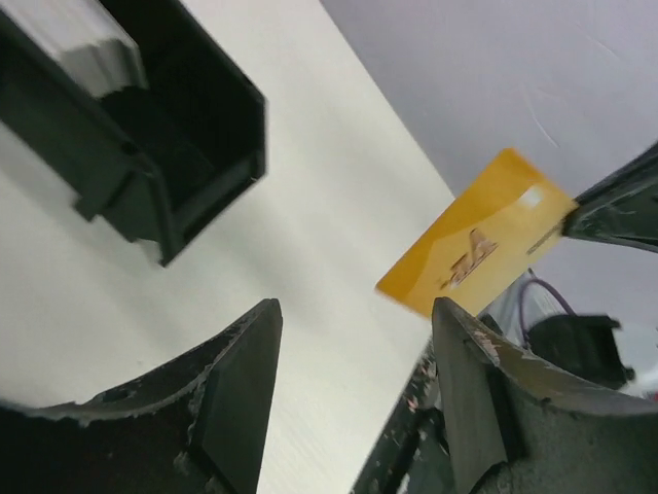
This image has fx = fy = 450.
Prompt: Say whether the yellow card at (479,247) is located less than 9 cm from the camera that shot this.
Response: No.

Prompt: Find the real distance, not the image one, between the yellow card at (479,247) and pixel (363,346).
Response: 23.0 cm.

Prompt: How far does pixel (293,403) lie from the point of view of this shot?
Response: 32.6 cm.

Prompt: Which is nearer in depth, pixel (368,340) or pixel (161,103)?
Response: Pixel (161,103).

Prompt: Please report the distance between the lens and pixel (363,346).
Response: 39.5 cm.

Prompt: Identify whichever of pixel (343,63) and pixel (285,213) lies farther from the camera.
Response: Pixel (343,63).

Prompt: Distance from camera to pixel (135,353): does it exceed 58 cm?
Response: No.

Prompt: Please compute the straight-line distance between pixel (343,63) and pixel (368,340).
Response: 36.1 cm.

